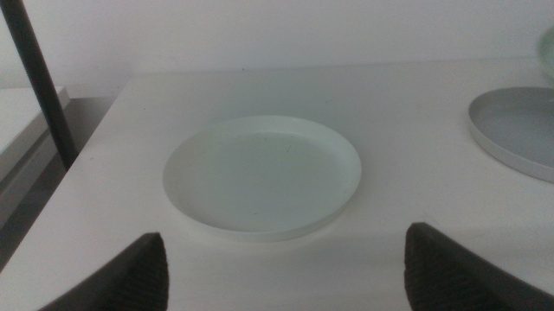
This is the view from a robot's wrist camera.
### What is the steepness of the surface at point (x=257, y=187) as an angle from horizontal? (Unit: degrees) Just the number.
1

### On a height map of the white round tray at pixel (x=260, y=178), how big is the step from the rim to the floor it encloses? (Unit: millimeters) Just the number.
16

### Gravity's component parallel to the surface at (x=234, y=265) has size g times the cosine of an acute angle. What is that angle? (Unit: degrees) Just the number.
90

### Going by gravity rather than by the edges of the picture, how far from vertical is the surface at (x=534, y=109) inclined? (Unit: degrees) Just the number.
85

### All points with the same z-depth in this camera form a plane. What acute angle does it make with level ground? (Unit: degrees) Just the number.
57

